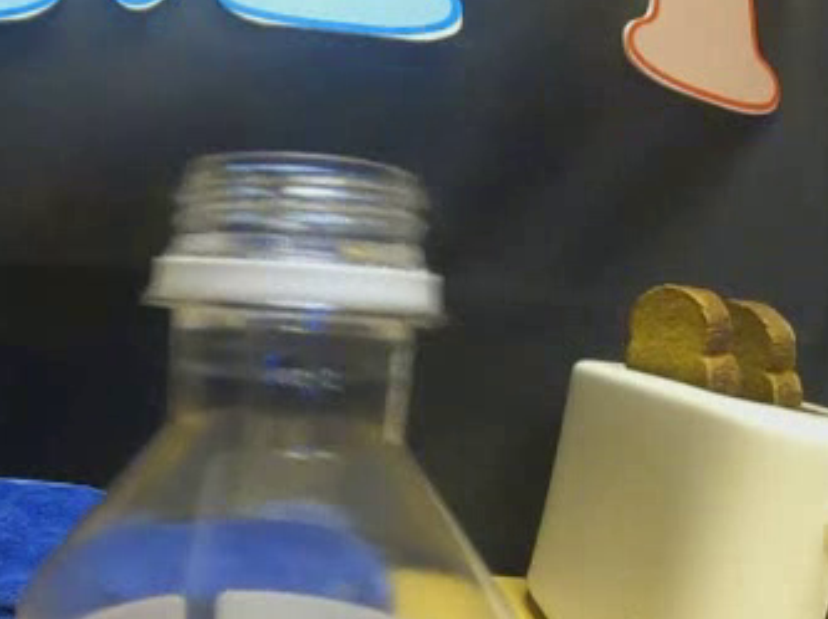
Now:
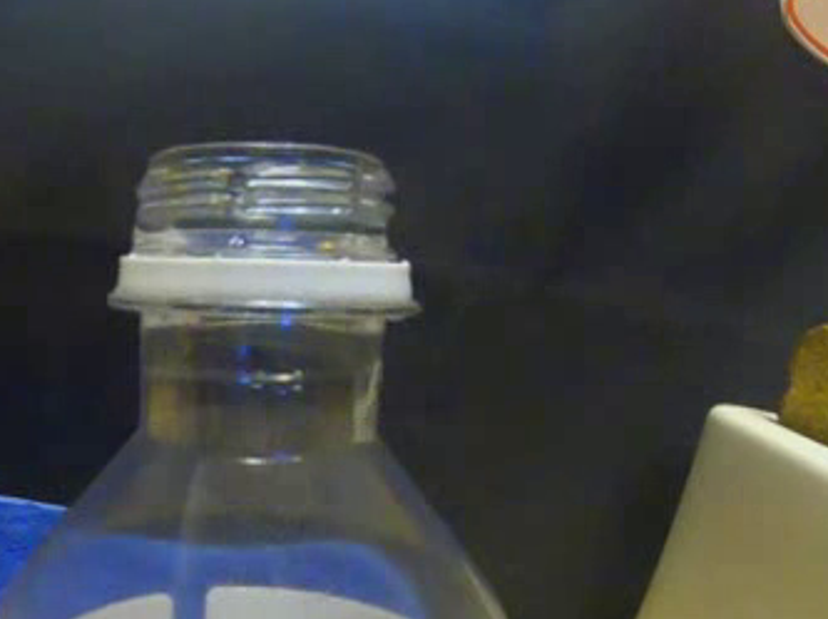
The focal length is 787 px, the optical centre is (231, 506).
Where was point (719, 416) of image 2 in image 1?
[582, 368]
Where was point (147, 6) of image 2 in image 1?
[122, 77]
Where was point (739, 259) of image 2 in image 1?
[597, 253]
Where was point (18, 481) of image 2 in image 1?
[36, 473]
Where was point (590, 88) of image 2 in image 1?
[469, 128]
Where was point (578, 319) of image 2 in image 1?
[469, 309]
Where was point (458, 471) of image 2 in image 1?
hidden
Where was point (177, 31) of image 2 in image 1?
[145, 98]
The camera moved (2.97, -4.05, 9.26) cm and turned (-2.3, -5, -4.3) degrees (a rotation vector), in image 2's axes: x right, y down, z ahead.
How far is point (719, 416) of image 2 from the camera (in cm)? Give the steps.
Same point in image 1: (582, 368)
Lens distortion: too large to triangulate
Depth ≈ 27.5 cm
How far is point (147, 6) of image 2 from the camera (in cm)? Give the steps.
Same point in image 1: (122, 77)
Lens distortion: too large to triangulate
Depth ≈ 29.2 cm
